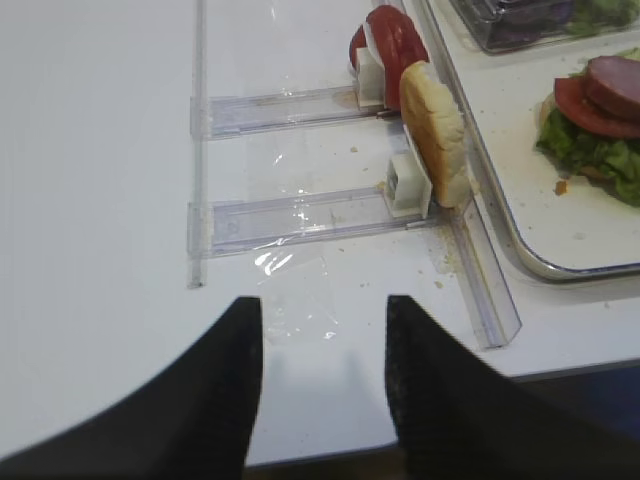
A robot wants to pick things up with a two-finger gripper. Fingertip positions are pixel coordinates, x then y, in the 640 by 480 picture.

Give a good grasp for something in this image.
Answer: [[385, 143], [468, 117]]

